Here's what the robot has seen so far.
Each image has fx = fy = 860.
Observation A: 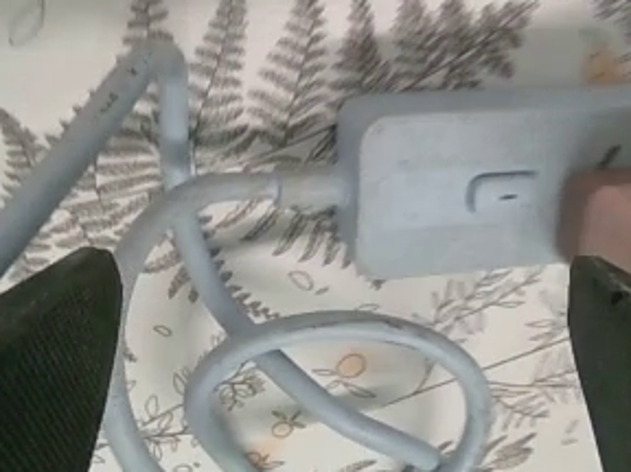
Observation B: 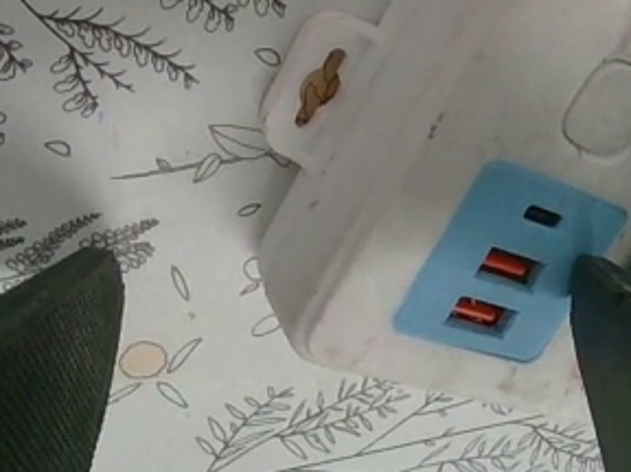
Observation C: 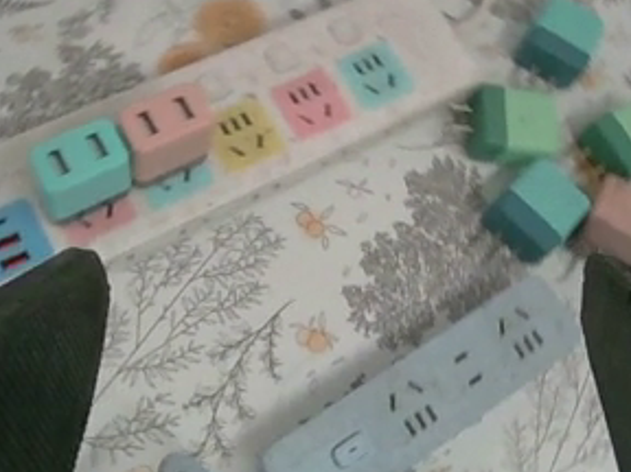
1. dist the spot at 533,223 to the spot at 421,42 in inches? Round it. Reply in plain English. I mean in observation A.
The distance from the spot at 533,223 to the spot at 421,42 is 2 in.
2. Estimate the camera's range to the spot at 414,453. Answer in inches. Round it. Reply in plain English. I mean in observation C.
In camera coordinates, the spot at 414,453 has a depth of 16 in.
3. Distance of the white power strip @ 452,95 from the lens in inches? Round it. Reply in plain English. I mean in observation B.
The camera depth at the white power strip @ 452,95 is 5 in.
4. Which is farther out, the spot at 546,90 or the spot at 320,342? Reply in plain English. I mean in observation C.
Checking the spot at 546,90 against the spot at 320,342, the farther from the camera turns out to be the spot at 546,90.
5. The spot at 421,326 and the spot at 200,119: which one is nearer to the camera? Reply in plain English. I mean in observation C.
Comparing how far the spot at 421,326 and the spot at 200,119 are from the camera, the nearer is the spot at 200,119.
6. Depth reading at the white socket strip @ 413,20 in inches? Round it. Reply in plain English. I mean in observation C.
From the lens, the white socket strip @ 413,20 is about 19 in away.
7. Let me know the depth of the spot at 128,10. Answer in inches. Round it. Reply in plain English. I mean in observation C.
The camera depth at the spot at 128,10 is 19 in.
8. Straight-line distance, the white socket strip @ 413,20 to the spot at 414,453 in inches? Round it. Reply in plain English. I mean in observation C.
distance from the white socket strip @ 413,20 to the spot at 414,453 is roughly 9 in
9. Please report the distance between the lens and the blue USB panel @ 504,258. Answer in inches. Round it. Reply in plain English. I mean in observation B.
The estimated depth of the blue USB panel @ 504,258 from the camera is 6 in.
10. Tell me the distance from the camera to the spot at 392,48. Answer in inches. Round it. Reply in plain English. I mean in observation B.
The spot at 392,48 sits 5 in from the camera.
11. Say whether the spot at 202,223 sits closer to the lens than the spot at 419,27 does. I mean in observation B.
Nope.
